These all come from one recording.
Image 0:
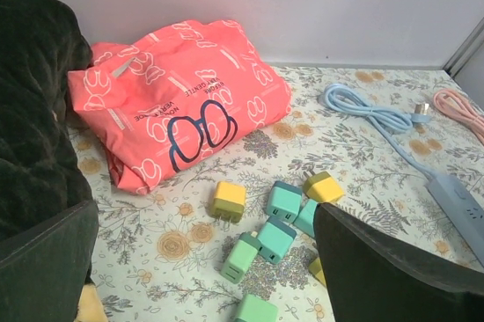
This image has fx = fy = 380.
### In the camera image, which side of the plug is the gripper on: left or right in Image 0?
left

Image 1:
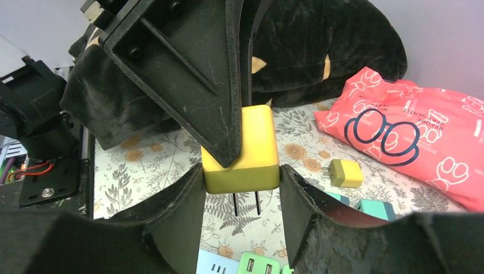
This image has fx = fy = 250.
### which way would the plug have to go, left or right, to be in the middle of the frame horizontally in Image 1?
left

